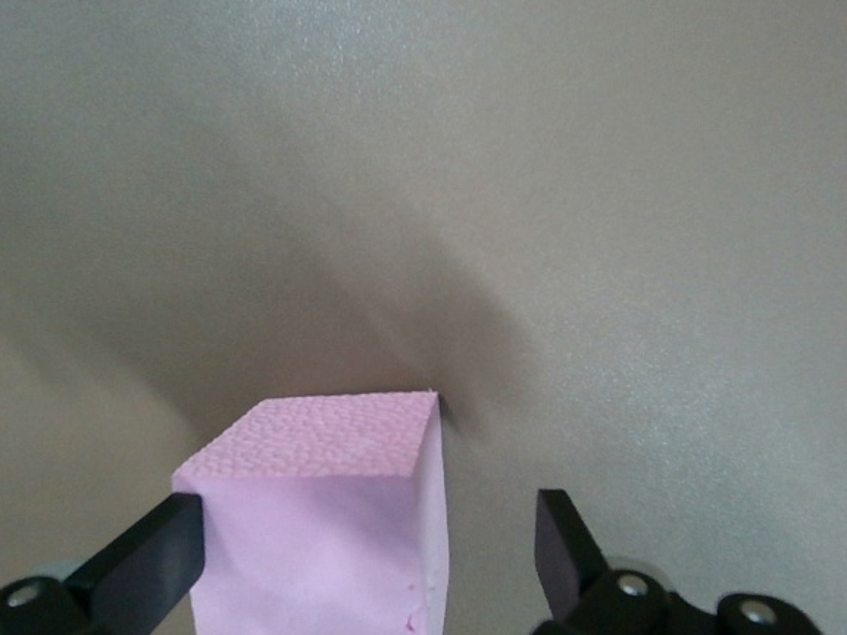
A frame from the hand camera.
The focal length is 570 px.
Up/down (gripper camera) from the tool axis to the pink block near 321,488	up
the pink block near 321,488 lateral offset from jaws (cm)	left 1.0
